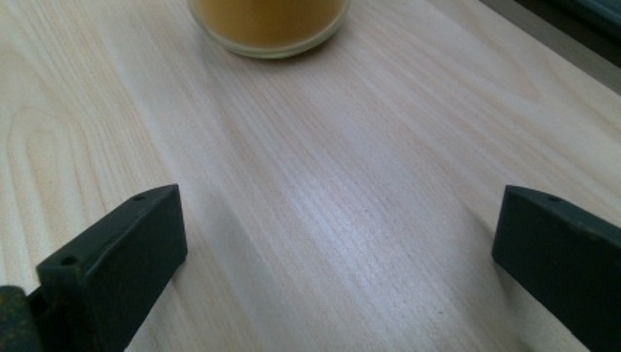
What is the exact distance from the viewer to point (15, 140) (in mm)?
170

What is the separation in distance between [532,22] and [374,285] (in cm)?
20.3

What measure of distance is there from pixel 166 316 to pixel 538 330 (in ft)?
0.488

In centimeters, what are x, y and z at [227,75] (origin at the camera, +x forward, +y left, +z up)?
(19.1, 4.9, 6.0)

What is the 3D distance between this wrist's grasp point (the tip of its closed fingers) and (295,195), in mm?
44

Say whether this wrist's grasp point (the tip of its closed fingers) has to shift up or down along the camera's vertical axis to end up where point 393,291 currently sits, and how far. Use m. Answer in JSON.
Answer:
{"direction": "down", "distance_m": 0.042}

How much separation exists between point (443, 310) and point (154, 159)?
153mm

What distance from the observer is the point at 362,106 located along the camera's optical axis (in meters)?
0.179

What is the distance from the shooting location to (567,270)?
0.250ft

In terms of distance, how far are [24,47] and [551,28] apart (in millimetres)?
340

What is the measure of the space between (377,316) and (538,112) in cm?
14.3

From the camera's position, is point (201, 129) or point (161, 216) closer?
point (161, 216)

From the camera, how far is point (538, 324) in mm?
126

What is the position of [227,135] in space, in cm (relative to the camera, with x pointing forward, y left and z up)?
(17.0, 4.4, 2.1)

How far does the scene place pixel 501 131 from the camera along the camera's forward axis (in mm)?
169

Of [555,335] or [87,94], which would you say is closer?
[555,335]

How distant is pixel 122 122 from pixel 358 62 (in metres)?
0.140

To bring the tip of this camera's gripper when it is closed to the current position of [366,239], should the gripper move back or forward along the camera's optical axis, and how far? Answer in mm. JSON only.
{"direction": "forward", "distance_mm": 31}

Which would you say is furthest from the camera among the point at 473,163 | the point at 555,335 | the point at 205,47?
the point at 205,47

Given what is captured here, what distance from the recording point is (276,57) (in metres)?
0.191

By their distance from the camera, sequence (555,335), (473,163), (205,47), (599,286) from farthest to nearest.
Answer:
(205,47), (473,163), (555,335), (599,286)

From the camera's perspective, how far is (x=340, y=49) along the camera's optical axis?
20.0 centimetres

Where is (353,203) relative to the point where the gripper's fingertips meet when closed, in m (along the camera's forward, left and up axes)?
(0.039, -0.012, -0.006)

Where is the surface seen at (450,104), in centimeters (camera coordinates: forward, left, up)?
(17.8, -7.9, 4.0)

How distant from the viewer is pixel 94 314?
0.203 feet

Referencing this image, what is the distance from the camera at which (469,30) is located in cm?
20.6

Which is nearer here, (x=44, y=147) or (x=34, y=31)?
(x=44, y=147)
